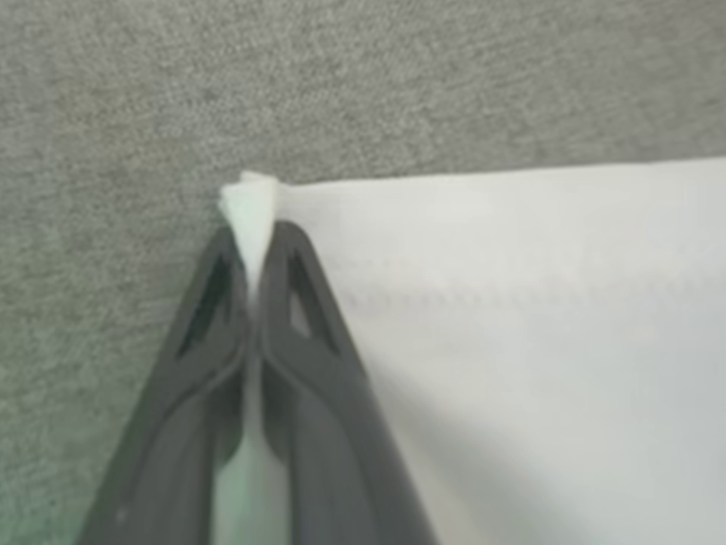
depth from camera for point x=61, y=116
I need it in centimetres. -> 8.5 cm
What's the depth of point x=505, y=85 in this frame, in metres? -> 0.098 m
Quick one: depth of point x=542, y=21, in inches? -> 4.0 in
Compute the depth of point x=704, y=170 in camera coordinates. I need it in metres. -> 0.104 m
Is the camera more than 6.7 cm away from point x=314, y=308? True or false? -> true
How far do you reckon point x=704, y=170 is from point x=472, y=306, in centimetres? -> 3.7 cm
